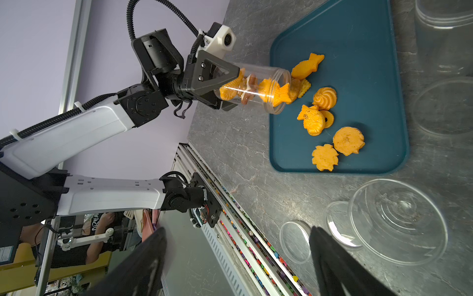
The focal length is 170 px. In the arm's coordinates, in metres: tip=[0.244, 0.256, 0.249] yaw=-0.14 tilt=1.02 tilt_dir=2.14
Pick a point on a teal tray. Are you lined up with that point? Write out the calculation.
Teal tray: pixel (363, 51)
Going straight down, the gripper lands at: (351, 207)
Offset right in the image: about 0.045 m
Offset up in the image: about 0.230 m
Image right, in the arm's axes = (cos(yaw), sin(yaw)) = (cos(-0.14), sin(-0.14)) = (0.990, -0.140)
Image up, in the arm's axes = (-sin(yaw), cos(yaw)) = (0.140, 0.990)
Move = offset right * image right + offset up * image up = 0.045 * (0.990, -0.140) + 0.230 * (0.140, 0.990) = (0.077, 0.221) m
Goal = tip + move = (0.244, 0.256) + (0.077, 0.221) = (0.321, 0.477) m
Length of the move = sqrt(0.077^2 + 0.221^2) = 0.234 m
Lined up (within 0.02 m)? 0.234 >= 0.02, so no
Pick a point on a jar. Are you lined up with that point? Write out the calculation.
Jar: pixel (258, 87)
Going straight down, the gripper lands at: (351, 207)
Offset right in the image: about -0.064 m
Offset up in the image: about 0.160 m
Image right, in the arm's axes = (cos(yaw), sin(yaw)) = (cos(-0.14), sin(-0.14)) = (0.990, -0.140)
Image up, in the arm's axes = (-sin(yaw), cos(yaw)) = (0.140, 0.990)
Move = offset right * image right + offset up * image up = -0.064 * (0.990, -0.140) + 0.160 * (0.140, 0.990) = (-0.041, 0.167) m
Goal = tip + move = (0.244, 0.256) + (-0.041, 0.167) = (0.203, 0.423) m
Length of the move = sqrt((-0.041)^2 + 0.167^2) = 0.172 m
Lined up (within 0.02 m)? 0.172 >= 0.02, so no
